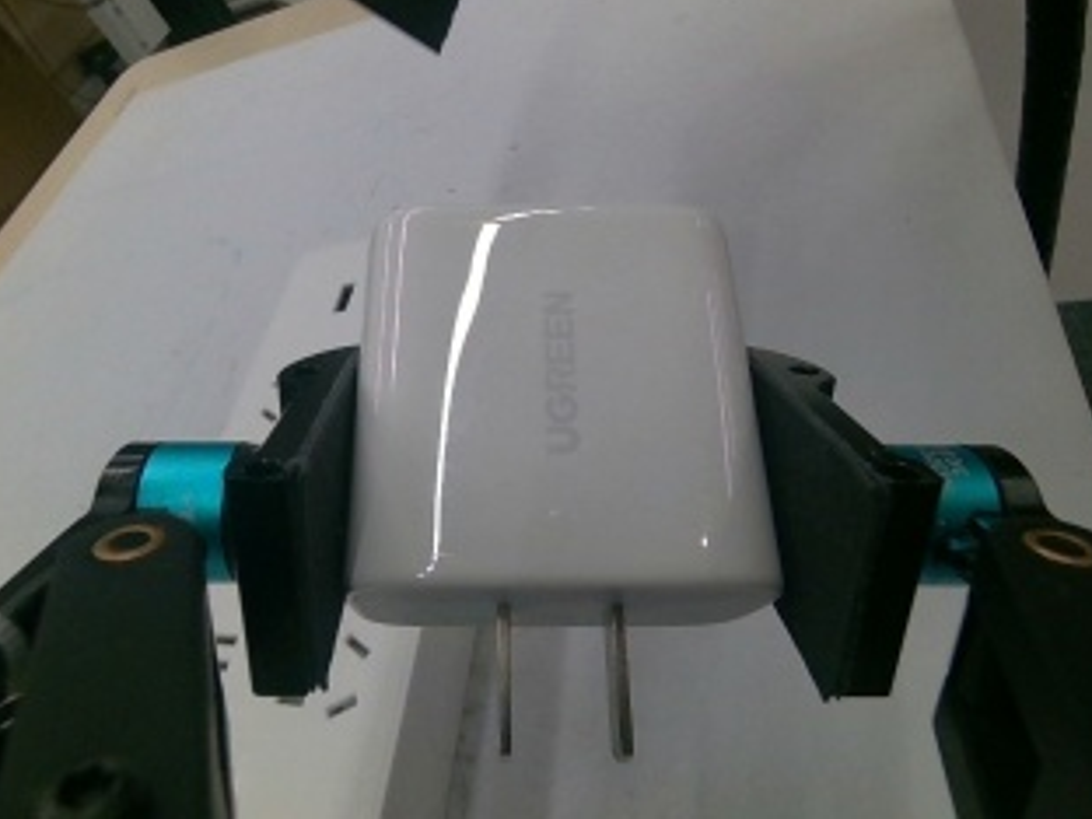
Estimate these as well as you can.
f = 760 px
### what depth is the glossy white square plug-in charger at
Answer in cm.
8.9 centimetres

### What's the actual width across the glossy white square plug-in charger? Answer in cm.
4.8 centimetres

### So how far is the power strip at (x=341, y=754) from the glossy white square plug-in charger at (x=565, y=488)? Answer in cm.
10.4 centimetres

